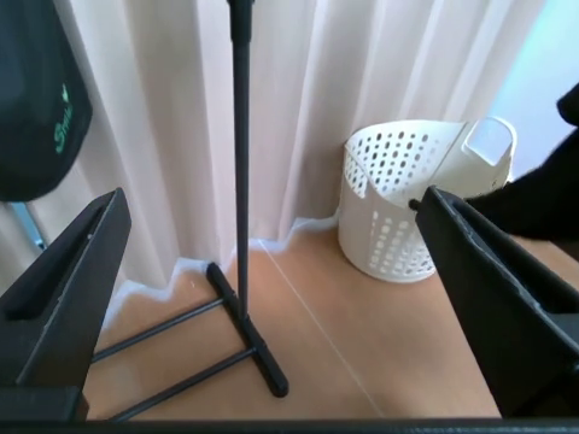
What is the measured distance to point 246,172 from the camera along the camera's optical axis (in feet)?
2.18

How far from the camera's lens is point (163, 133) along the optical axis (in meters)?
0.81

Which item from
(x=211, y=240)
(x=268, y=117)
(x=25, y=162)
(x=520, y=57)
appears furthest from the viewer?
(x=520, y=57)

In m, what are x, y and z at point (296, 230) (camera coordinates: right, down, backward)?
(0.016, 0.044, -1.298)

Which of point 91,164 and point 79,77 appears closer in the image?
point 79,77

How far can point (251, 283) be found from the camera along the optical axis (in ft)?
3.75

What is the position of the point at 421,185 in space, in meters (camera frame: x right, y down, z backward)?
(0.413, -0.102, -1.307)

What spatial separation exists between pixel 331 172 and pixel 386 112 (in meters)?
0.23

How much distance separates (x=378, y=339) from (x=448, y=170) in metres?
0.55

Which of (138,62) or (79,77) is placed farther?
(138,62)

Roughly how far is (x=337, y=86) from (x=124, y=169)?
0.54m

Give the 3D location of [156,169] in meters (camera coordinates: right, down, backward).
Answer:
(-0.302, -0.108, -0.866)

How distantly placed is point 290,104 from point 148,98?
1.012 ft

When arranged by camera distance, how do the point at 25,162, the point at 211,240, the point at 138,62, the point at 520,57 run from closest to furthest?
the point at 25,162, the point at 138,62, the point at 211,240, the point at 520,57

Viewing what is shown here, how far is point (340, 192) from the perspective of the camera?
1129mm

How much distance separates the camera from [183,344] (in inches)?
39.17

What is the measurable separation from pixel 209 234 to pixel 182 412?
0.43m

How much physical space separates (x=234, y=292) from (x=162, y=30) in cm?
68.3

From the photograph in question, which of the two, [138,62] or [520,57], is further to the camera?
[520,57]

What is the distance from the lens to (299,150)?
102.9cm

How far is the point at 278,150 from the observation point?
981 millimetres

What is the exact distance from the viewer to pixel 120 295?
1.06 meters

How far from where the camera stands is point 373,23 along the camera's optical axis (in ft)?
2.82
